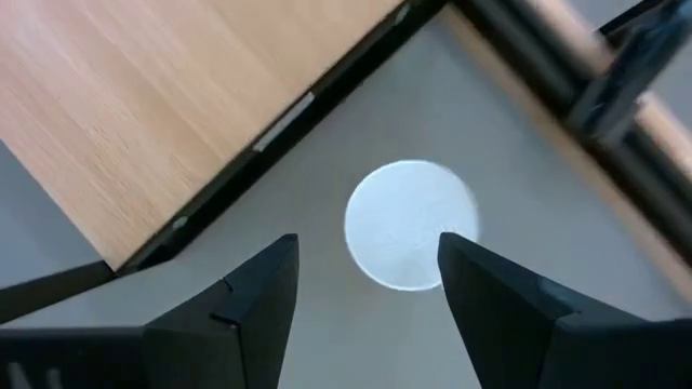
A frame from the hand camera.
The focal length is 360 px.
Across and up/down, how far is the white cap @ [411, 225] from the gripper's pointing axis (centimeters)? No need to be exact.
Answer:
right by 2 centimeters / down by 2 centimeters
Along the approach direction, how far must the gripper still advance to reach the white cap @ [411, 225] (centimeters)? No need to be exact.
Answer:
7 centimeters
